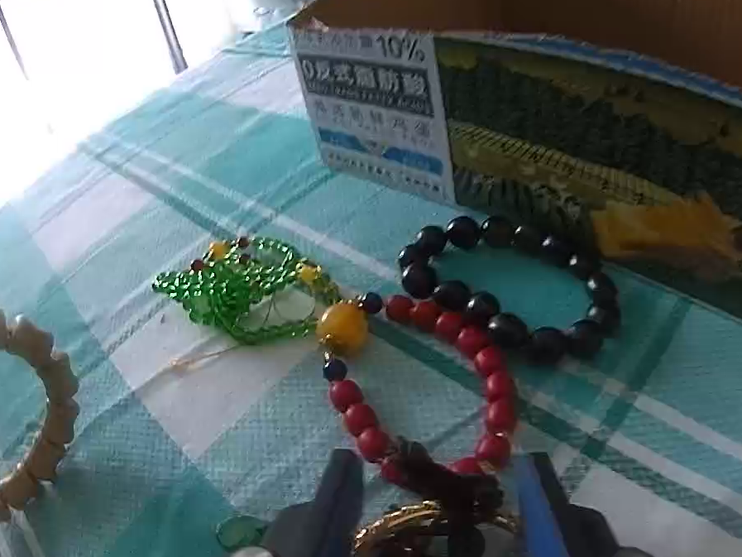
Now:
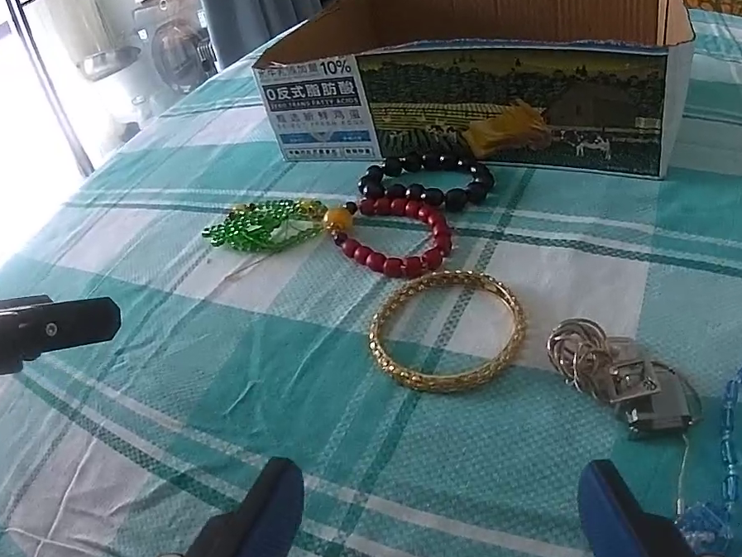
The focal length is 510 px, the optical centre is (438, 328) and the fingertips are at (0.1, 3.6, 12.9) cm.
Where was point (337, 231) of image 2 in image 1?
[332, 354]
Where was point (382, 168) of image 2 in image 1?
[446, 232]
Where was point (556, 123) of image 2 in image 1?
out of view
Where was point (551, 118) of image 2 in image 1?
out of view
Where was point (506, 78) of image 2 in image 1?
[694, 150]
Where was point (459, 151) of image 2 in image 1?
[577, 237]
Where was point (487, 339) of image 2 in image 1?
out of view
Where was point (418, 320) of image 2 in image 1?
out of view
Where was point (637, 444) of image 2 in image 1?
out of view
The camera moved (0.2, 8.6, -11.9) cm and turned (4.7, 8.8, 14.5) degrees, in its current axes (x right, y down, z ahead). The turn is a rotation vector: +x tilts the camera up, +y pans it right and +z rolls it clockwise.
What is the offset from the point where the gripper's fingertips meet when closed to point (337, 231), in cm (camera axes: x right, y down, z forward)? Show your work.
In image 1: (332, 354)
Lens distortion: small
Without the rotation = (332, 354) rotated by (-4.7, -8.8, -14.5) degrees = (262, 435)
Disparity in y = 435 - 231 = 204 px
Pixels from centre = 435 - 328 = 107 px
Depth = (focal length · move down - pixels from centre · move ahead) / disparity = (510 · 8.6 - 107 · (-11.9)) / 204 = (4386 - (-1273.3)) / 204 = 5659.3 / 204 = 27.7 cm
Right of the camera ≈ -5.6 cm
Down from the camera ≈ -5.4 cm
From the fingertips = (right, down, depth) - fingertips = (-5.6, -5.4, 27.7) - (0.1, 3.6, 12.9) = (-5.7, -9.0, 14.8) cm
Would the fingertips close on that exact spot? no
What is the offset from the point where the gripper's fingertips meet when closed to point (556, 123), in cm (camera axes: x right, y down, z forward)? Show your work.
In image 1: out of view, so can't triangulate
Estimated depth ≈ 27.5 cm
Right of the camera ≈ 6.9 cm
Down from the camera ≈ -12.0 cm
From the fingertips = (right, down, depth) - fingertips = (6.9, -12.0, 27.5) - (0.1, 3.6, 12.9) = (6.8, -15.6, 14.6) cm
Would the fingertips close on that exact spot? no
